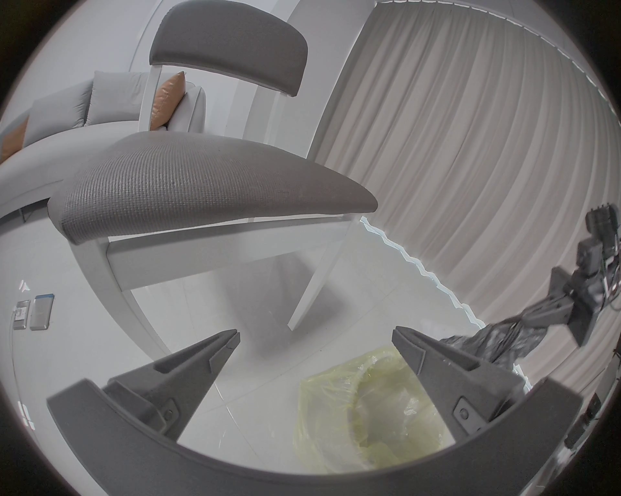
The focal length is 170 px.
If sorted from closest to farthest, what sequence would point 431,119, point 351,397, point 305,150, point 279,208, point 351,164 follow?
point 279,208
point 351,397
point 431,119
point 351,164
point 305,150

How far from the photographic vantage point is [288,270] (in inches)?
28.08

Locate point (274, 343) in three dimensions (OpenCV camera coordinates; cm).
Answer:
(-10.8, 27.5, 44.2)

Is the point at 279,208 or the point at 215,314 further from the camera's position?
the point at 215,314

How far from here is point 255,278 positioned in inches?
24.12

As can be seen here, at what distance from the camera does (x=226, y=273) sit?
1.902ft

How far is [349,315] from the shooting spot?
627 millimetres

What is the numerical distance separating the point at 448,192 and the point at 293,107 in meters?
1.714

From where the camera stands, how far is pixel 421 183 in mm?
1141

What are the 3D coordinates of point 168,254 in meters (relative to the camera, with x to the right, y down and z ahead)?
(-0.112, 0.004, 0.108)

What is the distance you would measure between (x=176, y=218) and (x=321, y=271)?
1.011 ft

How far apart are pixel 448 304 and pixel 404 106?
66.19 inches

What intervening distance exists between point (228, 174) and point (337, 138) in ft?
6.462

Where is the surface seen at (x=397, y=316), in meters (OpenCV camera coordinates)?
(0.412, 0.318, 0.710)

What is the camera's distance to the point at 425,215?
1209 mm

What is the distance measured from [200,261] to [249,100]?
1.059m

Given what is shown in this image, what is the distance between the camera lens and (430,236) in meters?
1.178

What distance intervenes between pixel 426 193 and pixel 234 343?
1.529 metres

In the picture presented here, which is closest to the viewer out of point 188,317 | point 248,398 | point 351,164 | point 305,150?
point 248,398

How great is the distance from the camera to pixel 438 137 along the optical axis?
991 millimetres

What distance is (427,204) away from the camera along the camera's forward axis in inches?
46.57

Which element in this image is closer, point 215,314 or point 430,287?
point 215,314

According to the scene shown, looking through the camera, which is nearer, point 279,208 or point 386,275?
point 279,208
